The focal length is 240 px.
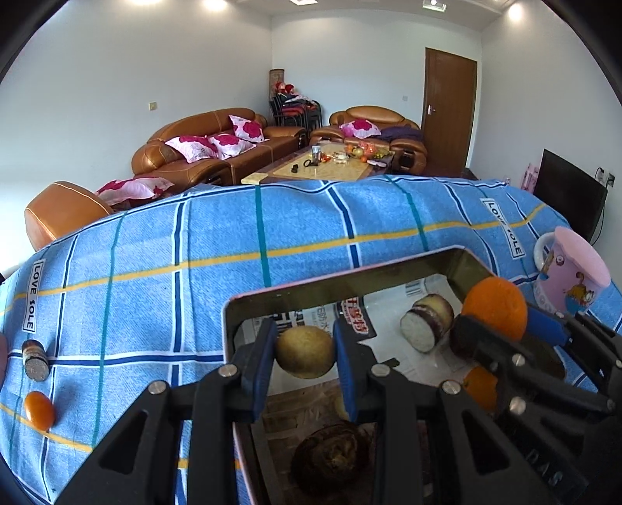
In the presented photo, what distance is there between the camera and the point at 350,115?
9.826ft

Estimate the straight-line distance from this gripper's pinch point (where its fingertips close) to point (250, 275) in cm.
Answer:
7.7

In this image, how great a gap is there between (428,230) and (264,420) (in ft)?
0.722

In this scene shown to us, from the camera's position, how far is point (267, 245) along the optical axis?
20.0cm

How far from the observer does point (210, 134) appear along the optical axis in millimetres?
2149

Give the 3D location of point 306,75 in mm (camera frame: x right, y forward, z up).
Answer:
(45, 3054, 3192)

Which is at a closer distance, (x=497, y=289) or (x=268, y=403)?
(x=497, y=289)

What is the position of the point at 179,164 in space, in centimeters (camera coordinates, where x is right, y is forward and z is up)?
(-103.7, 165.6, 84.9)

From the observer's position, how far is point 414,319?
0.142 metres

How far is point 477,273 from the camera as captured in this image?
0.161 m

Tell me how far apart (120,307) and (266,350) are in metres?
0.159

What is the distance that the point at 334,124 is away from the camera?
10.131 ft

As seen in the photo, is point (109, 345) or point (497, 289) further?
point (109, 345)

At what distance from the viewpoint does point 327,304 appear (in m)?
0.174

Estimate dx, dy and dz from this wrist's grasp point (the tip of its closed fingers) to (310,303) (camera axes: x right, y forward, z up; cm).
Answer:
(0.4, 3.6, 0.8)

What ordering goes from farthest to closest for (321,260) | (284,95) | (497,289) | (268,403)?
(284,95), (321,260), (268,403), (497,289)

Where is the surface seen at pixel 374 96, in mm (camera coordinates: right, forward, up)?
(1128, 2964, 2712)

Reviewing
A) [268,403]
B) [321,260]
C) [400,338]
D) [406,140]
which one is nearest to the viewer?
[268,403]

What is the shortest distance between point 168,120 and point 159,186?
145.7 cm

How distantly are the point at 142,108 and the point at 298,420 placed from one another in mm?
2686

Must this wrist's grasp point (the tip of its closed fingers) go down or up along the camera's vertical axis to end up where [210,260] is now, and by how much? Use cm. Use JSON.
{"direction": "up", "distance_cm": 3.9}

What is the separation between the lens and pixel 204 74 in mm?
2007

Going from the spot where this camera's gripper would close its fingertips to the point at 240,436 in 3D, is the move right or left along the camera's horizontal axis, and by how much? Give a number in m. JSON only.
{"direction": "left", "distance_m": 0.027}

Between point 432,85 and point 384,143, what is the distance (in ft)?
5.513

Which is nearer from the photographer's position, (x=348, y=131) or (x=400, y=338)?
(x=400, y=338)

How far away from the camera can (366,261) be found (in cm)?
20.5

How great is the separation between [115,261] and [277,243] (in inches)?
6.41
